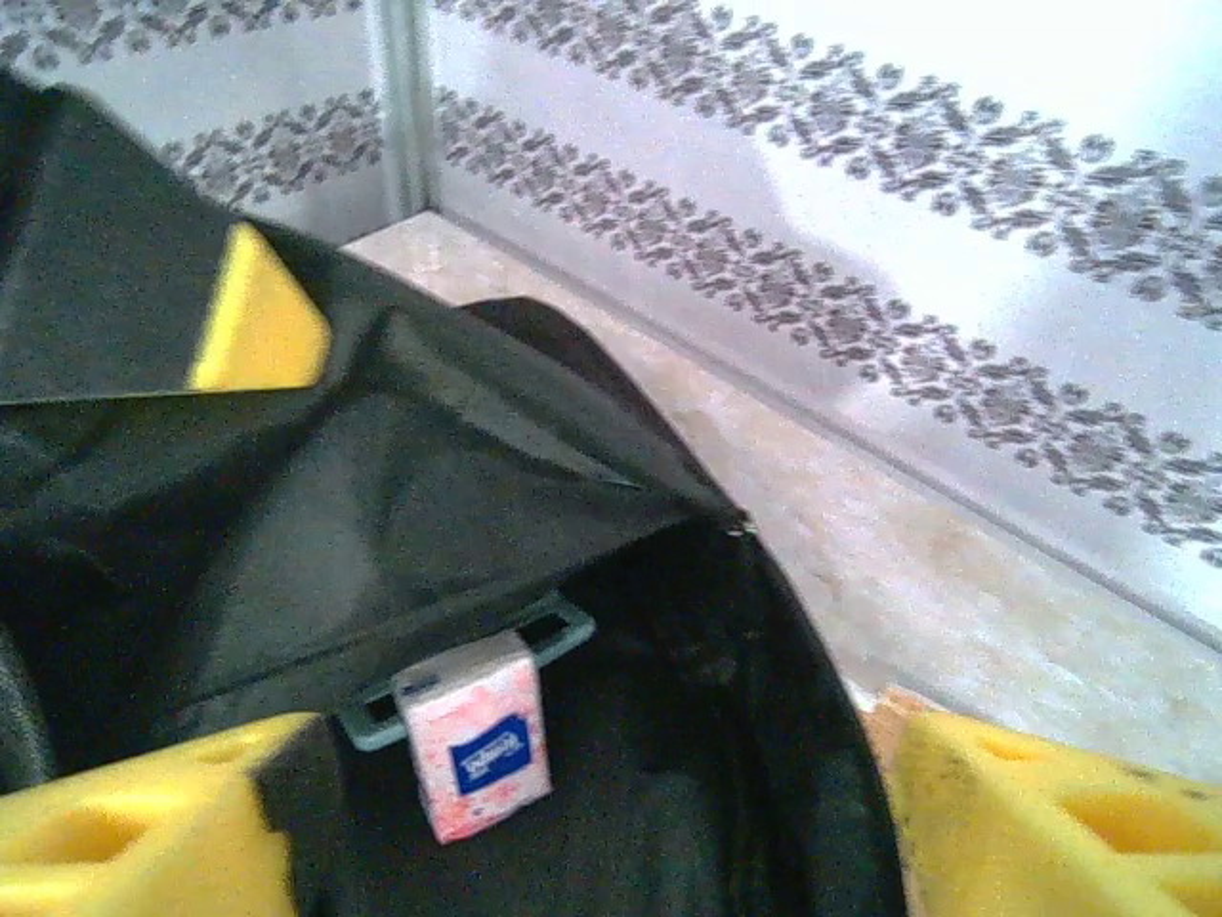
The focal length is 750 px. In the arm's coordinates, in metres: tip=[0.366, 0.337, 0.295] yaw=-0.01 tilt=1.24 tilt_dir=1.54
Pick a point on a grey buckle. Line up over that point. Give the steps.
Grey buckle: at (545, 637)
Where the gripper would land: below the image
Gap right in the image ≈ -0.013 m
Gap up in the image ≈ 0.135 m
Image right, in the arm's axes = (cos(yaw), sin(yaw)) = (cos(-0.01), sin(-0.01)) = (1.000, -0.010)
Image up, in the arm's axes = (-sin(yaw), cos(yaw)) = (0.010, 1.000)
Move = gap right · image right + gap up · image up = -0.013 · (1.000, -0.010) + 0.135 · (0.010, 1.000) = (-0.012, 0.135) m
Target = tip + move = (0.366, 0.337) + (-0.012, 0.135) = (0.354, 0.472) m
Length of the move = √((-0.012)² + 0.135²) = 0.136 m
Lined up before moving (within 0.02 m)? 0.136 ≥ 0.02, so no
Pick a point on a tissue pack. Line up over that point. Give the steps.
Tissue pack: at (474, 740)
Where the gripper would land: below the image
Gap right in the image ≈ -0.038 m
Gap up in the image ≈ 0.089 m
Image right, in the arm's axes = (cos(yaw), sin(yaw)) = (cos(-0.01), sin(-0.01)) = (1.000, -0.010)
Image up, in the arm's axes = (-sin(yaw), cos(yaw)) = (0.010, 1.000)
Move = gap right · image right + gap up · image up = -0.038 · (1.000, -0.010) + 0.089 · (0.010, 1.000) = (-0.037, 0.089) m
Target = tip + move = (0.366, 0.337) + (-0.037, 0.089) = (0.329, 0.426) m
Length of the move = √((-0.037)² + 0.089²) = 0.096 m
Lined up before moving (within 0.02 m)? 0.096 ≥ 0.02, so no
